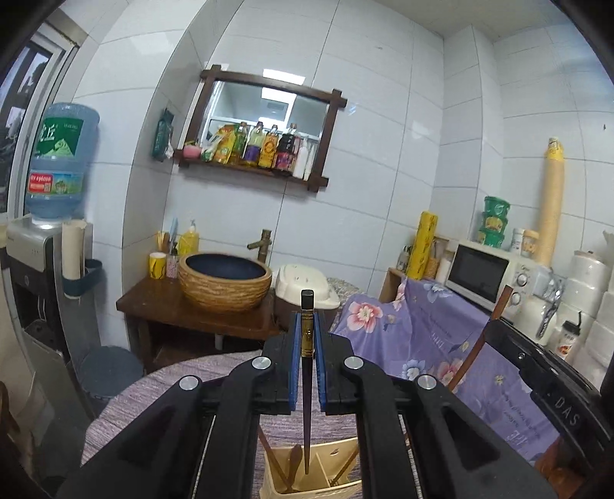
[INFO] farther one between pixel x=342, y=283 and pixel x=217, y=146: Pixel x=342, y=283
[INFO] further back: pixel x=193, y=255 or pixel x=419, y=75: Pixel x=419, y=75
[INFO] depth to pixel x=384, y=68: 1065mm
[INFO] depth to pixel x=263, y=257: 1122mm
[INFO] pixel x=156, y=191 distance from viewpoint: 879mm
